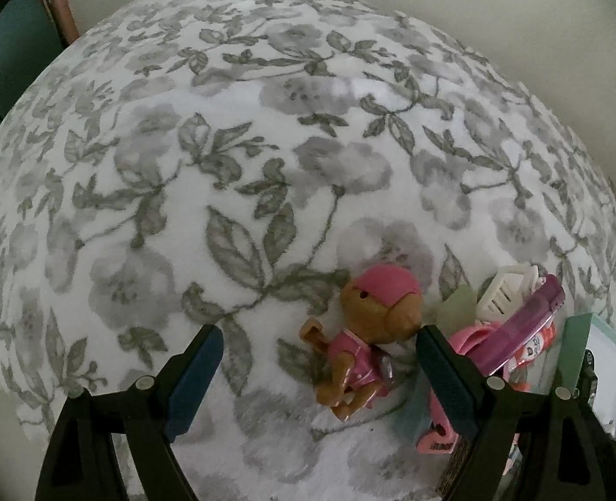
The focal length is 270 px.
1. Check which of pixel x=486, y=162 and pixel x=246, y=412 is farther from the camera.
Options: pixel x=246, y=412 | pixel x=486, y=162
pixel x=486, y=162
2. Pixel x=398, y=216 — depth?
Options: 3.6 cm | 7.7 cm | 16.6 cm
16.6 cm
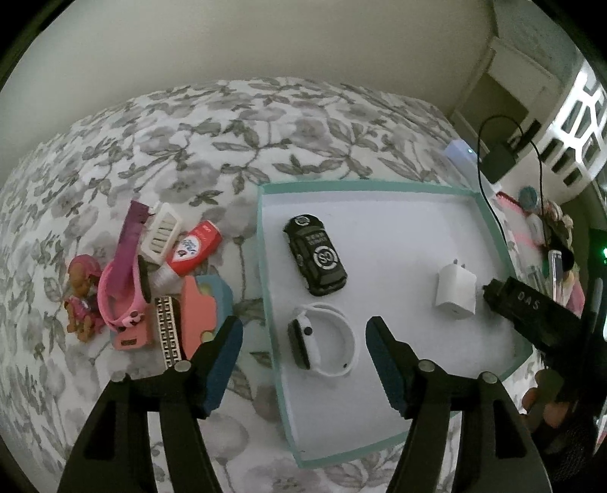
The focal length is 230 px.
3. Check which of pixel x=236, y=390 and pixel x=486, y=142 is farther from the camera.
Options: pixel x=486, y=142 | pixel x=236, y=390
pixel x=486, y=142
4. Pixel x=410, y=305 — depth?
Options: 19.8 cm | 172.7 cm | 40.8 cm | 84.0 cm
19.8 cm
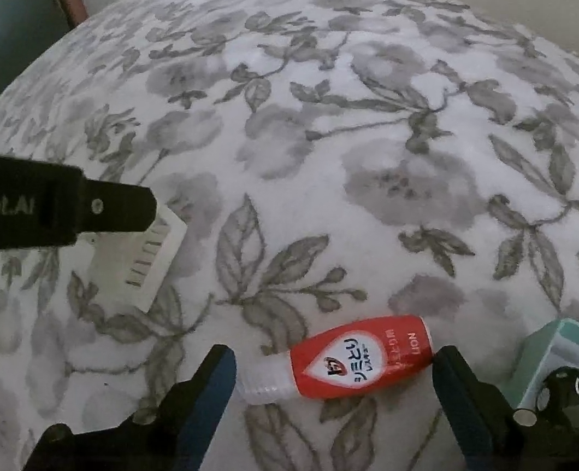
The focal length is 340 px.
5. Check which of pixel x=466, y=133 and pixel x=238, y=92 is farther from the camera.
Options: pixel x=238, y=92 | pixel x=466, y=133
pixel x=238, y=92
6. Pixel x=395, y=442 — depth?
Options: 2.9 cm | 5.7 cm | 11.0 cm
11.0 cm
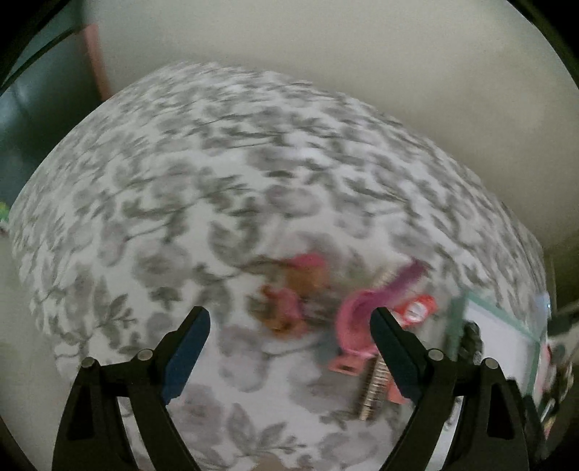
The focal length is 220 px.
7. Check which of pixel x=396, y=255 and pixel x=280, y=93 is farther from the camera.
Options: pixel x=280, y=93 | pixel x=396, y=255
pixel x=280, y=93
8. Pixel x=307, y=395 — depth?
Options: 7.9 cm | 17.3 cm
17.3 cm
